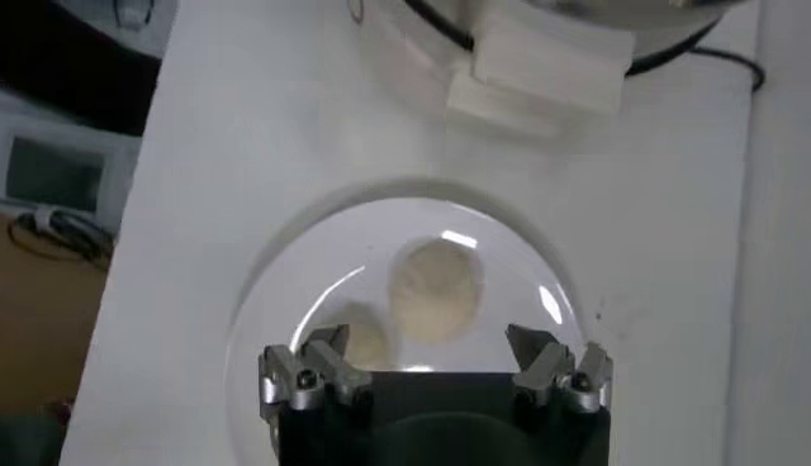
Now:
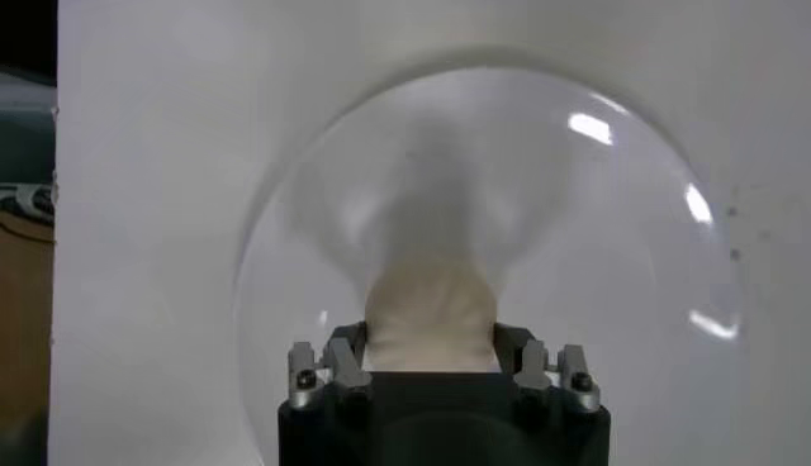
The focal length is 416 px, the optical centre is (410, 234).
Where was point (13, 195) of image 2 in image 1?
[32, 213]
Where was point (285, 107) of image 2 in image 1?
[291, 201]
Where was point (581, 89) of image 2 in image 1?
[492, 218]
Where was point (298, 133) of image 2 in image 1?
[297, 220]
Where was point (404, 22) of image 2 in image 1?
[381, 156]
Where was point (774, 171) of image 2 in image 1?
[629, 289]
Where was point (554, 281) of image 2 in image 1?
[463, 349]
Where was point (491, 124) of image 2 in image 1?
[429, 233]
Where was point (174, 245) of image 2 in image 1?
[195, 286]
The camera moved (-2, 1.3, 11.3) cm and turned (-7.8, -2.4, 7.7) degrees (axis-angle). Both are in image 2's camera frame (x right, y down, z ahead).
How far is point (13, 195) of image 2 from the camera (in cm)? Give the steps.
Same point in image 1: (32, 213)
Lens distortion: small
Without the rotation = (32, 213) rotated by (7.8, 2.4, -7.7) degrees = (57, 206)
Shift in x = 57 - 13 = 44 px
Pixels from centre = 57 - 410 = -353 px
Depth = (focal length * move right - pixels from centre * move ahead) / shift = (416 * (-2) - (-353) * 11.3) / 44 = (-832 - (-3988.9)) / 44 = 3156.9 / 44 = 71.7 cm
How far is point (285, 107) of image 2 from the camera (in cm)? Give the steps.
Same point in image 1: (291, 201)
Lens distortion: small
Without the rotation = (291, 201) rotated by (7.8, 2.4, -7.7) degrees = (301, 159)
Shift in y = 159 - 107 = 52 px
Pixels from centre = 159 - 234 = -75 px
Depth = (focal length * move down - pixels from centre * move ahead) / shift = (416 * 1.3 - (-75) * 11.3) / 52 = (540.8 - (-847.5)) / 52 = 1388.3 / 52 = 26.7 cm
